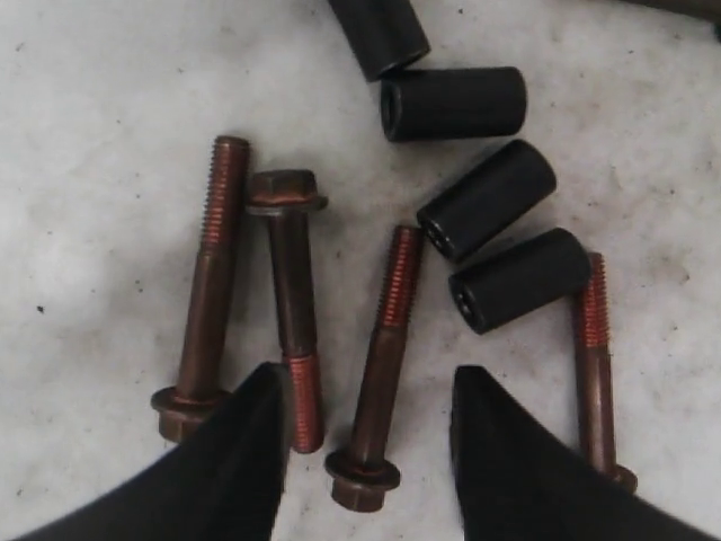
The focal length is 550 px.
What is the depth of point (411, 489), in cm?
15.4
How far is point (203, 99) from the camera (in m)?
0.13
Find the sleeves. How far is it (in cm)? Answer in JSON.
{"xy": [488, 200], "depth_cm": 13.1}
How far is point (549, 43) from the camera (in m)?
0.15
